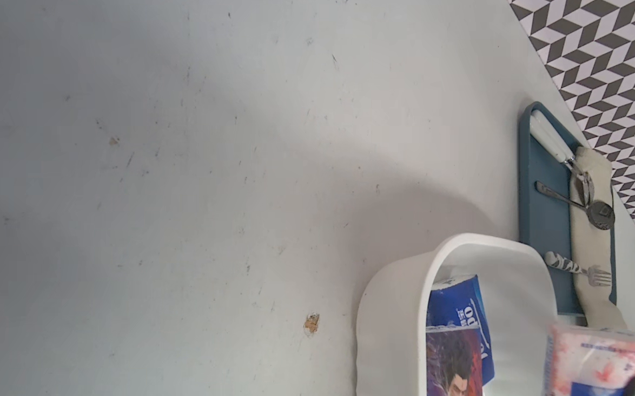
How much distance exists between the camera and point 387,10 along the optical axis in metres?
0.28

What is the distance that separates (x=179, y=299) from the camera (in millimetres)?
164

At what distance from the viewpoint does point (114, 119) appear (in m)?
0.17

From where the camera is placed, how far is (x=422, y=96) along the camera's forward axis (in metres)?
0.29

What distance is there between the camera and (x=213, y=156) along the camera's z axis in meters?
0.18

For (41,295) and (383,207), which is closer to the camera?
(41,295)

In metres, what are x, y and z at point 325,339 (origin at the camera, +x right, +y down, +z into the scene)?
(0.005, 0.076, 0.201)

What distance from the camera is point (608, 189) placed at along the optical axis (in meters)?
0.47

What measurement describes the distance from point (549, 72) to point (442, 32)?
0.26 metres

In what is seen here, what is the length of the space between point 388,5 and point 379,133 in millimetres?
94

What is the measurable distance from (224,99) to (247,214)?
53mm

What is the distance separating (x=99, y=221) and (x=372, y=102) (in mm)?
173

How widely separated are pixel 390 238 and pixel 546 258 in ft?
0.81

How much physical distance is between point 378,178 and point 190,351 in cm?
15.0

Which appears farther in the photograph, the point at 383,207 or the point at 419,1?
the point at 419,1

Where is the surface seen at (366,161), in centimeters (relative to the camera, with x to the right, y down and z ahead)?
(3.4, -2.1, 24.3)

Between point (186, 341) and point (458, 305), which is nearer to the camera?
point (186, 341)

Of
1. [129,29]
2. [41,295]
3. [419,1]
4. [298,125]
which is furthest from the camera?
[419,1]

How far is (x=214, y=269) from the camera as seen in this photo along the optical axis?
6.89 inches

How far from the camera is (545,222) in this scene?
38.5cm

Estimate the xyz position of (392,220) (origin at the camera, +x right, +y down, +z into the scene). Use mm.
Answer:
(53, 15, 248)

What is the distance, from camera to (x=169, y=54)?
0.18 meters

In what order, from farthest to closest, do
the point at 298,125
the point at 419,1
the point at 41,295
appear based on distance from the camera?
the point at 419,1 → the point at 298,125 → the point at 41,295
